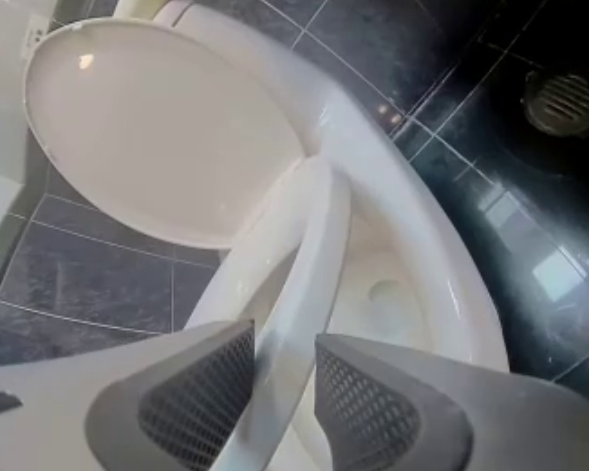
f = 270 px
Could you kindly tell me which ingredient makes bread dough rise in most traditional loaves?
Yeast
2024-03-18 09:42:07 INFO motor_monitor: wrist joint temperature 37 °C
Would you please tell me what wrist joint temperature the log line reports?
The log line reports a wrist joint temperature of 37 °C.
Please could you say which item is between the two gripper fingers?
The toilet seat
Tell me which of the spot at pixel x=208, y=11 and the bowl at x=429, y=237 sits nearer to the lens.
The bowl at x=429, y=237 is the nearer one.
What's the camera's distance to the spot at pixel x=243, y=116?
Approximately 354 mm.
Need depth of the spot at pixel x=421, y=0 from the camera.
Depth: 465 mm.
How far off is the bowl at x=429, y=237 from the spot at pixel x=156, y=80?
Somewhere around 384 mm.
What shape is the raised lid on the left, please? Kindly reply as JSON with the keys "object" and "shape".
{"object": "lid", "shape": "oval"}
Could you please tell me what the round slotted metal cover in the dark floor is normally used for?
Draining water from the floor
